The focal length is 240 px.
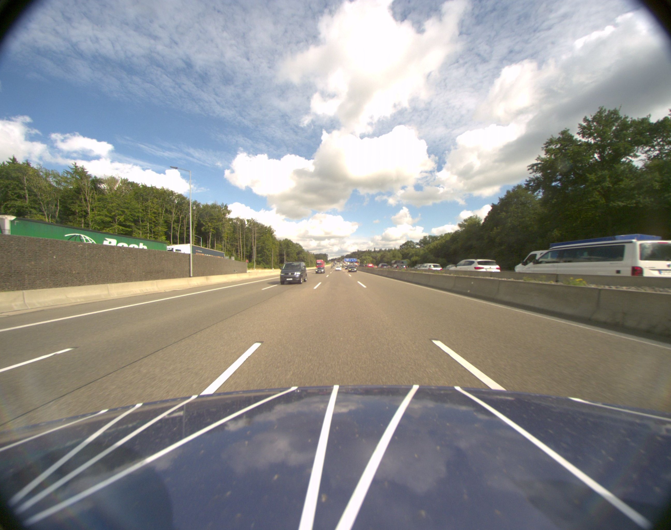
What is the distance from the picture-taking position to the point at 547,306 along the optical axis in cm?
698

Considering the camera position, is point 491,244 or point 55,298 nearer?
point 55,298

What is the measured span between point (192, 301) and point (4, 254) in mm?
9453

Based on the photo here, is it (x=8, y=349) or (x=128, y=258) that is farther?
(x=128, y=258)

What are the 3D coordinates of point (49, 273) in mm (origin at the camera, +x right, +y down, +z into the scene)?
(-16603, 335, 13597)

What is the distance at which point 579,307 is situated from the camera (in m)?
6.12

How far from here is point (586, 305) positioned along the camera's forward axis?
5905mm

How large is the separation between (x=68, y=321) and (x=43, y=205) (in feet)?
303

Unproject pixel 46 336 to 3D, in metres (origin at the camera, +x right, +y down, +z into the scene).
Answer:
(-7.72, 1.83, 6.28)

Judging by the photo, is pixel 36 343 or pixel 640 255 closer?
pixel 36 343

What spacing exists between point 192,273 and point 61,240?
10.3 meters

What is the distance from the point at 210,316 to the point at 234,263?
36652 mm

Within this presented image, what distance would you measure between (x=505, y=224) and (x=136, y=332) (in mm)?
71620

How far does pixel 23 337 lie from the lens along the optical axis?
632cm

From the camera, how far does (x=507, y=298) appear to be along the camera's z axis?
8.64m

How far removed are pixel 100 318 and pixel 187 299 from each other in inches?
182

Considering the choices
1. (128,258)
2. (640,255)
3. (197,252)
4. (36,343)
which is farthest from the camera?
(197,252)

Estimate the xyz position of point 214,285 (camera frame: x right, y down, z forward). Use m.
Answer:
(-11.84, 1.73, 22.77)

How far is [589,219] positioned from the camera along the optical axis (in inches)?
1494

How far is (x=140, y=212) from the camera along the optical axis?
7541 centimetres

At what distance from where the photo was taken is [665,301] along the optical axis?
454cm

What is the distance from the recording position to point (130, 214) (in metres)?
70.3

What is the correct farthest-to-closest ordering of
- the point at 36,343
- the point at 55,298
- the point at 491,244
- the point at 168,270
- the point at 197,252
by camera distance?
1. the point at 491,244
2. the point at 197,252
3. the point at 168,270
4. the point at 55,298
5. the point at 36,343
